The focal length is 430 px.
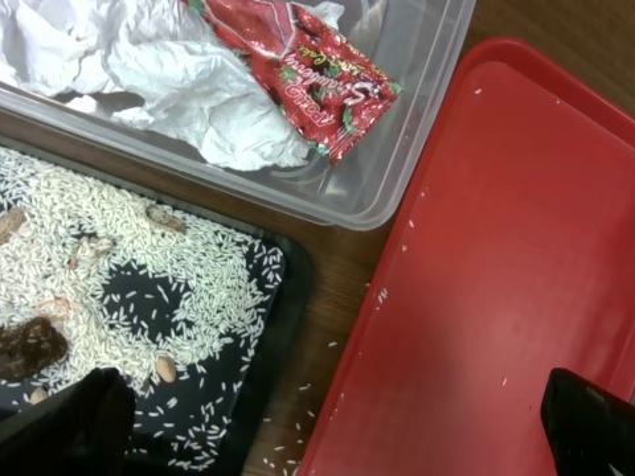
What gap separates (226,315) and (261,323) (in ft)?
0.080

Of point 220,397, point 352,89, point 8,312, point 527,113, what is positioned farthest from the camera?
point 527,113

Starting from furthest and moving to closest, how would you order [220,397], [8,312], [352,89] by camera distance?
1. [220,397]
2. [8,312]
3. [352,89]

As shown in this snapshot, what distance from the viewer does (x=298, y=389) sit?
31.5 centimetres

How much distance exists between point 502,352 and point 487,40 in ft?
0.824

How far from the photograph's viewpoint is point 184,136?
259 millimetres

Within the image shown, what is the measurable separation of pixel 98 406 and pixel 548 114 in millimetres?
377

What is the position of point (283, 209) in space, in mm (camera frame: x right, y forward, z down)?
(-23, 297, -19)

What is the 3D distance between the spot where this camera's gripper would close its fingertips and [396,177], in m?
0.133

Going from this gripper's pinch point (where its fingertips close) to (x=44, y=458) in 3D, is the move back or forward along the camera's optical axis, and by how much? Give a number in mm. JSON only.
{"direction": "back", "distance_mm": 24}

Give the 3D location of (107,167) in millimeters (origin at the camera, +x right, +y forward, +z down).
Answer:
(-127, 265, -43)

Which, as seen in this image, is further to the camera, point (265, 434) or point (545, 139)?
point (545, 139)

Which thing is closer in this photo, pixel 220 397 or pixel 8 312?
pixel 8 312

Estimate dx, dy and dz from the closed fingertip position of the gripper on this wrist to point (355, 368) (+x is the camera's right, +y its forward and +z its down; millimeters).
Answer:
(25, 229, 65)

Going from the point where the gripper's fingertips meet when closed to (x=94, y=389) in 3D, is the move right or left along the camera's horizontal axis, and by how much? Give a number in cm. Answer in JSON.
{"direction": "left", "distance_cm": 4.7}

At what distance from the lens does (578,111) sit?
0.354 metres

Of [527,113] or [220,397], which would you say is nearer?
[220,397]

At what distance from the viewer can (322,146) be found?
9.30 inches

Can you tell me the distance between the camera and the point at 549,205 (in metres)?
0.357

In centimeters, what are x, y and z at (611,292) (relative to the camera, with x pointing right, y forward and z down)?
(27.6, 38.7, 5.2)

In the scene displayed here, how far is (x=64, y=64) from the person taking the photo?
0.236 meters

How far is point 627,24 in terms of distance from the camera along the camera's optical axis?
1.185ft

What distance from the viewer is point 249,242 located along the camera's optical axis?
0.293 metres

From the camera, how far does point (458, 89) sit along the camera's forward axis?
0.320 metres

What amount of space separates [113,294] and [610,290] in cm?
41.7

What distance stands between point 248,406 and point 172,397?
2.03 inches

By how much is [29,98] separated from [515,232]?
35.0 centimetres
